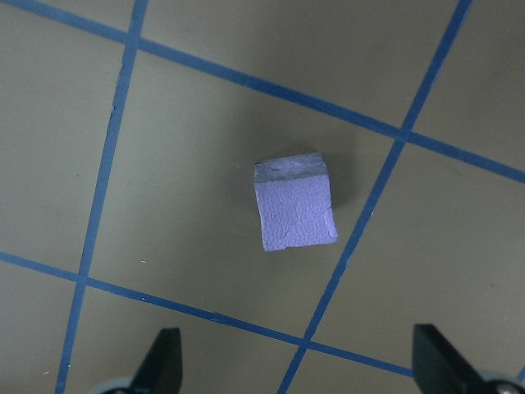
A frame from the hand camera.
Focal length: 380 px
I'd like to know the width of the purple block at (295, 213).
Approximately 5.5 centimeters
